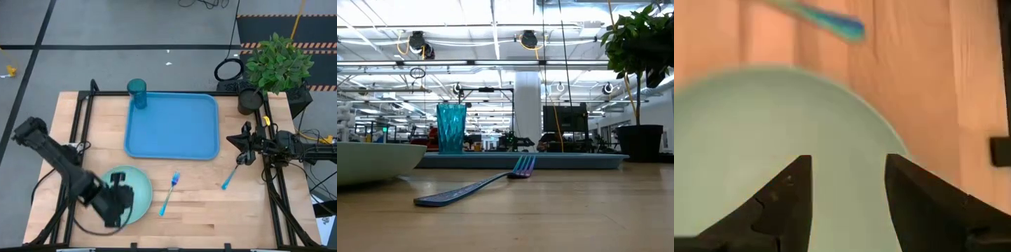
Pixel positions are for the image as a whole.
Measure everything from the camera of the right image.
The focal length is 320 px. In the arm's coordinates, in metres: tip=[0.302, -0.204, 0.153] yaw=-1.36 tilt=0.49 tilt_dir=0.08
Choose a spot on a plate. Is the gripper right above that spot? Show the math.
Plate: pixel (710, 161)
Where the gripper would land: (819, 164)
Offset right in the picture ≈ -0.092 m
Offset up in the picture ≈ 0.002 m
Picture right, in the arm's axes = (cos(yaw), sin(yaw)) = (cos(-1.36), sin(-1.36)) = (0.209, -0.978)
Picture up, in the arm's axes = (-sin(yaw), cos(yaw)) = (0.978, 0.209)
Move = offset right × picture right + offset up × picture up = -0.092 × (0.209, -0.978) + 0.002 × (0.978, 0.209) = (-0.017, 0.090) m
Goal = tip + move = (0.302, -0.204) + (-0.017, 0.090) = (0.285, -0.114) m
Length of the move = √((-0.017)² + 0.090²) = 0.092 m
Lined up (within 0.02 m)? 0.092 ≥ 0.02, so no
